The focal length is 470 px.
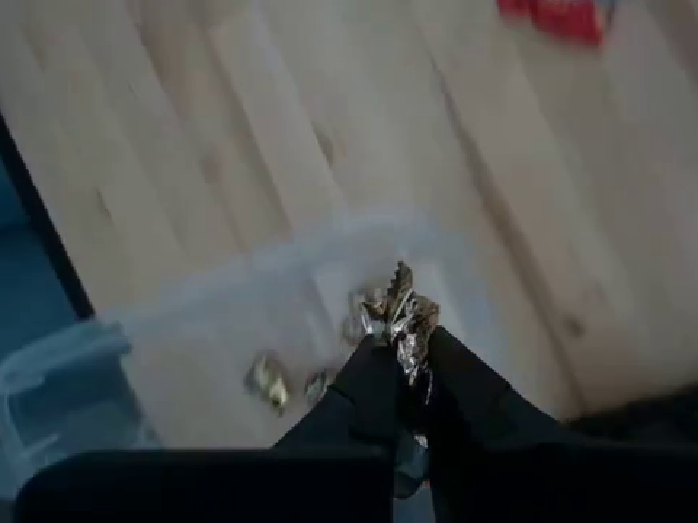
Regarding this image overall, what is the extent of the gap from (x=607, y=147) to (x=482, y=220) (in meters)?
0.085

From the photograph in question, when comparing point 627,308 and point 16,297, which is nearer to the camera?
point 627,308

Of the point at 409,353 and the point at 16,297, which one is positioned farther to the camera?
the point at 16,297

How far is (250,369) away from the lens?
37.3 cm

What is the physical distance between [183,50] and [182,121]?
0.051m

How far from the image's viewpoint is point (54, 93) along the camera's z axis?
381mm

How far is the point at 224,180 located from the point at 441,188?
0.523 ft

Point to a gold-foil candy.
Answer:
(400, 315)

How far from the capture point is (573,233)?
29.7 centimetres

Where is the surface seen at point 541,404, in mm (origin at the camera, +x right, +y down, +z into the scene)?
(131, 97, 319)

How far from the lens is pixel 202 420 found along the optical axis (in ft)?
1.287

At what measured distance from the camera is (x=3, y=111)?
397 mm

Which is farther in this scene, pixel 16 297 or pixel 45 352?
pixel 16 297

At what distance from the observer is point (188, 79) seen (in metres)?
0.349

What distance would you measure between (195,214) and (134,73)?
0.381 ft

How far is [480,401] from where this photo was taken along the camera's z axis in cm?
6.8

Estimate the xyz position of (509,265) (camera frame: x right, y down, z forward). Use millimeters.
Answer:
(106, 2, 310)

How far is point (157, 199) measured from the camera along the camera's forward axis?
1.218 feet
